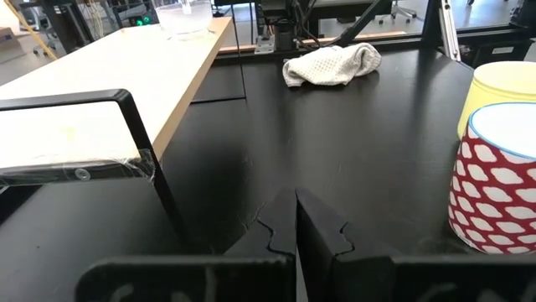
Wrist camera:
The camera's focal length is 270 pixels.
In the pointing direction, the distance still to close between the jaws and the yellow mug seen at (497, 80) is 22.1 cm.
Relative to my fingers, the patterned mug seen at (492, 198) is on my right.
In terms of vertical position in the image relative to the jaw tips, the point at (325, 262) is further down.
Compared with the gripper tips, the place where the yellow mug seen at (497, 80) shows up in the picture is higher.
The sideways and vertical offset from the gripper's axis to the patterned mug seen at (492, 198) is 15.1 cm to the right and 4.2 cm down.
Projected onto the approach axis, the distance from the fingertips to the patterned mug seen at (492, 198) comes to 7.6 cm.
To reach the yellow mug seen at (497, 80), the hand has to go right.
